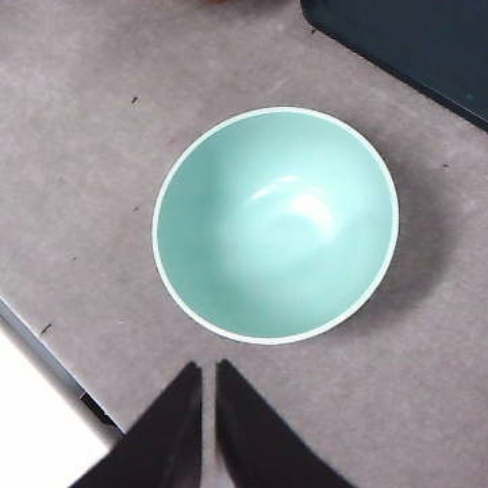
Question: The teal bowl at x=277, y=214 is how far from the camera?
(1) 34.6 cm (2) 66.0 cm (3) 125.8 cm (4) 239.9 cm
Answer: 1

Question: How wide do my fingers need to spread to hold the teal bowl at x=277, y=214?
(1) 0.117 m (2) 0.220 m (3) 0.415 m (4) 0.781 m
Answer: 1

